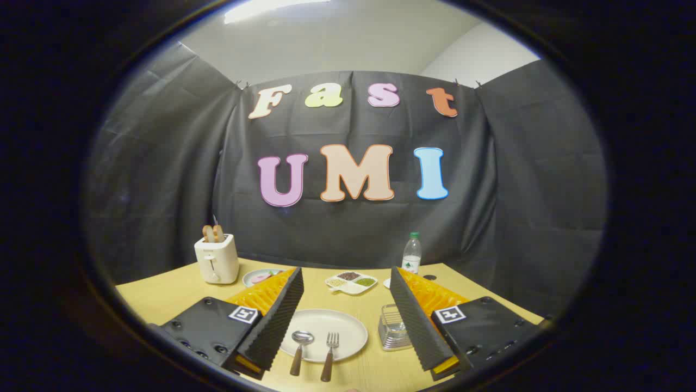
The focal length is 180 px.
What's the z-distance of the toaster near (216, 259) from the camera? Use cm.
44.7 cm.
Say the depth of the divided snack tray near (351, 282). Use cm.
61.2 cm.
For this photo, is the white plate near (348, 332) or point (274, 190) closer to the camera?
The white plate near (348, 332).
